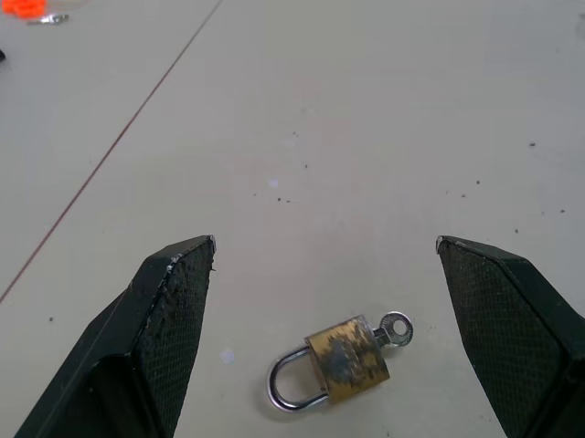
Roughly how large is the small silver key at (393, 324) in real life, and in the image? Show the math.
Physical size ≈ 1.3 cm
Endpoints: (393, 311), (393, 347)
Size in pixels = 347 - 311 = 36 px
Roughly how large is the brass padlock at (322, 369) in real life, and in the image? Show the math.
Physical size ≈ 5.4 cm
Endpoints: (268, 392), (412, 332)
Size in pixels = √((412 - 268)² + (392 - 332)²) = 156 px
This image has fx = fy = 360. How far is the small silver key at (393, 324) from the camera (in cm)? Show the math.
Depth = focal length · physical size / size in pixels = 360 · 1.3 / 36 = 13.0 cm
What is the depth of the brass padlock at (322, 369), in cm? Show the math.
Depth = focal length · physical size / size in pixels = 360 · 5.4 / 156 = 12.5 cm
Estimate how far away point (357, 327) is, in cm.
12.9
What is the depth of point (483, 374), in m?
0.08
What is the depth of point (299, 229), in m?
0.16
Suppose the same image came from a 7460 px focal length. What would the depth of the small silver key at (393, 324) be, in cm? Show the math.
Depth = focal length · physical size / size in pixels = 7460 · 1.3 / 36 = 269.4 cm
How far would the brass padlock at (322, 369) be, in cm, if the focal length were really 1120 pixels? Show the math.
Depth = focal length · physical size / size in pixels = 1120 · 5.4 / 156 = 38.8 cm
